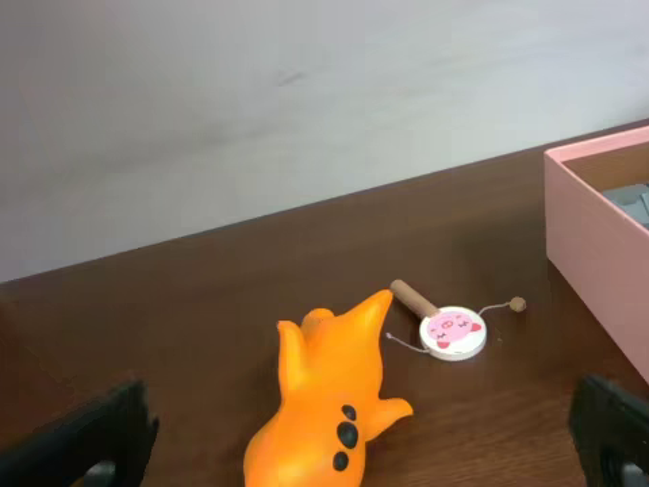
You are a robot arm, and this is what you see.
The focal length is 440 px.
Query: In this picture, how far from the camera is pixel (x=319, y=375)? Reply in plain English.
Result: I'd say 25.6 cm.
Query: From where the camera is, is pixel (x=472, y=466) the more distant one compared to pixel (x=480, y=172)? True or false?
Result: false
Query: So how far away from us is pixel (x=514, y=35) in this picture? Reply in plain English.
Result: About 53.0 cm from the camera.
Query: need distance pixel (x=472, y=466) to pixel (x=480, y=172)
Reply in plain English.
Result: Approximately 41.2 cm.
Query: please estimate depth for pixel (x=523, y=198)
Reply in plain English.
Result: Estimated at 47.5 cm.
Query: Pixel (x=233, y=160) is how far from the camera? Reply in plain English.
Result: 61.0 cm, roughly.
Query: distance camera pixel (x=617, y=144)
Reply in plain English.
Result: It's 31.4 cm away.
